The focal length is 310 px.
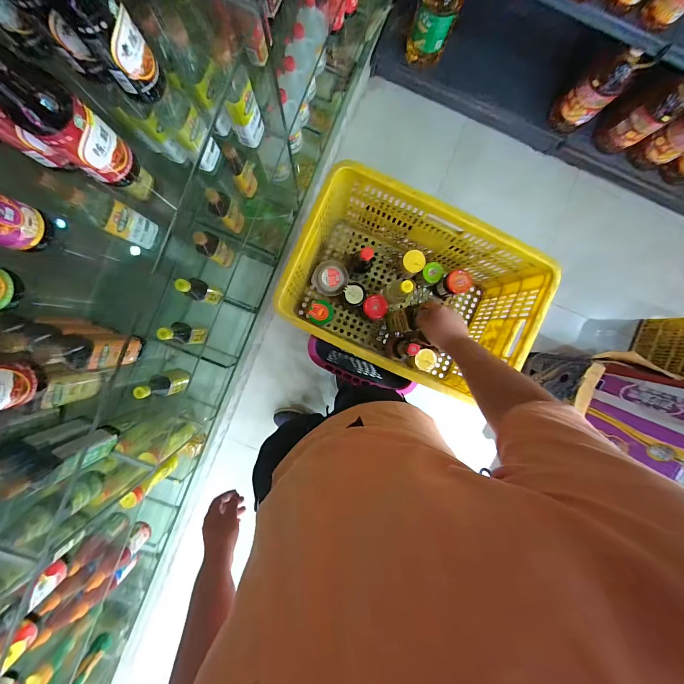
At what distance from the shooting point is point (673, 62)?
3.644 feet

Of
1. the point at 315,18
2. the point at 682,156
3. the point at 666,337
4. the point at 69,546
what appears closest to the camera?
the point at 69,546

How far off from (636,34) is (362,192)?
3.702 feet

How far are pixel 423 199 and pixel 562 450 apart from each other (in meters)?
0.541

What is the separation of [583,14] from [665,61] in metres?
0.421

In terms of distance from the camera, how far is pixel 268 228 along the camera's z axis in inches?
47.40

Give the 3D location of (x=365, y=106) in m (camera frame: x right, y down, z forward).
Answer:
(0.119, -1.189, 1.583)

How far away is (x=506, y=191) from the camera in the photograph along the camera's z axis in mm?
1776

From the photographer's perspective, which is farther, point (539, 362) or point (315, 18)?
point (539, 362)

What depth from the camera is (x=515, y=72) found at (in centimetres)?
134.3

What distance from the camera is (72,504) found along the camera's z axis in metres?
0.658

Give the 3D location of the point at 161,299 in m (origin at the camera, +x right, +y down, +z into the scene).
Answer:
(-0.607, -0.141, 1.051)

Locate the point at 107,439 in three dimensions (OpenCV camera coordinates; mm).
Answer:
(-537, 224, 717)

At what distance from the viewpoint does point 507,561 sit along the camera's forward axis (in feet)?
0.648

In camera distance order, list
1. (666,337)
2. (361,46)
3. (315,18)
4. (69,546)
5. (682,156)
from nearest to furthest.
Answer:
(69,546) → (315,18) → (361,46) → (682,156) → (666,337)

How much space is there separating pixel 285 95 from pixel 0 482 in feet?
3.433

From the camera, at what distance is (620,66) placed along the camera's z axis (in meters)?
1.090

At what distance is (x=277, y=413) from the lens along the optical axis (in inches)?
57.50

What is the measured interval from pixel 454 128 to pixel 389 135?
0.333m

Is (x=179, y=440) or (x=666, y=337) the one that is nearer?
(x=179, y=440)

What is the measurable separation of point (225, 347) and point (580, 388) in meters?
1.401

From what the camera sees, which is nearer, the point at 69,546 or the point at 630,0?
the point at 69,546

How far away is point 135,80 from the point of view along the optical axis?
403mm
